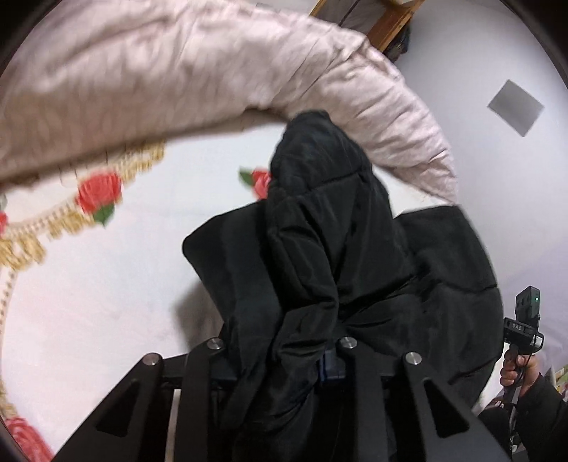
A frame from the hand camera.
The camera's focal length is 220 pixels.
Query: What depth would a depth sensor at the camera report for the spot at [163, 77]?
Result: around 17.2 cm
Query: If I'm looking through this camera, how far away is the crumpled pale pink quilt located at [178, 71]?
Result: around 17.9 cm
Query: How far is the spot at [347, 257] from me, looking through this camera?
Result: around 11.6 cm
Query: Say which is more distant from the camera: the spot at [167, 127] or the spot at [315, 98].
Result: the spot at [315, 98]
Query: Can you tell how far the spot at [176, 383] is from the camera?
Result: around 6.3 cm
